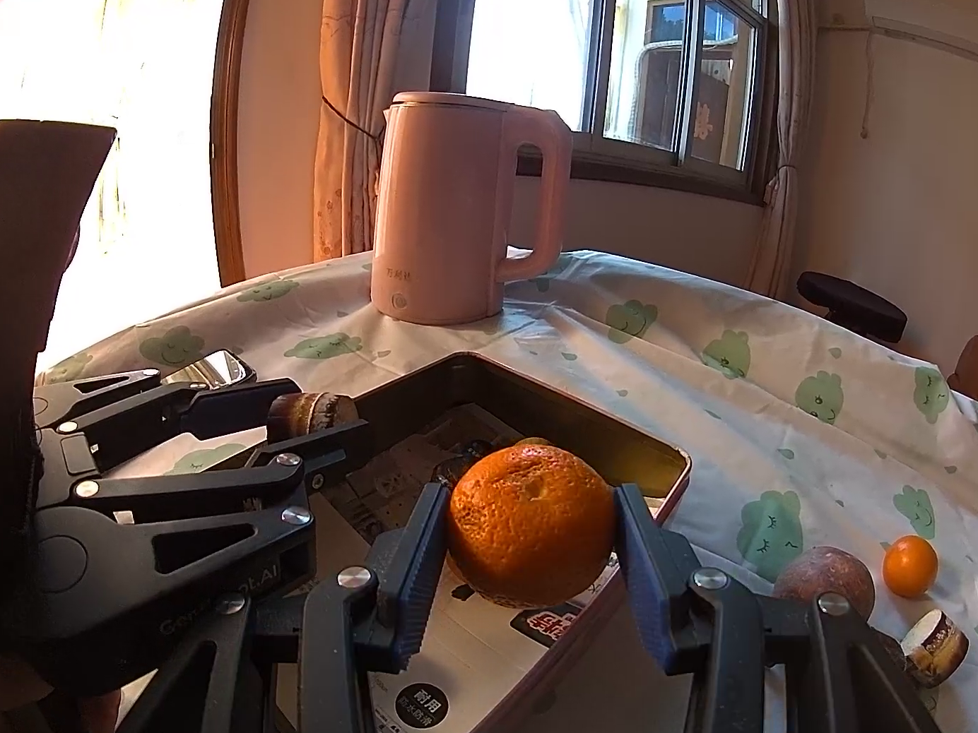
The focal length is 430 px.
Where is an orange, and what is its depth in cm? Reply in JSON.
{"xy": [532, 520], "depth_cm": 9.7}
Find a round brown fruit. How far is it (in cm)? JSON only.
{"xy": [827, 568], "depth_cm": 13.2}
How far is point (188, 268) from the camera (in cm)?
79.4
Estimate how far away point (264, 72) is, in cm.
64.8
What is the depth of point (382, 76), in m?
0.73
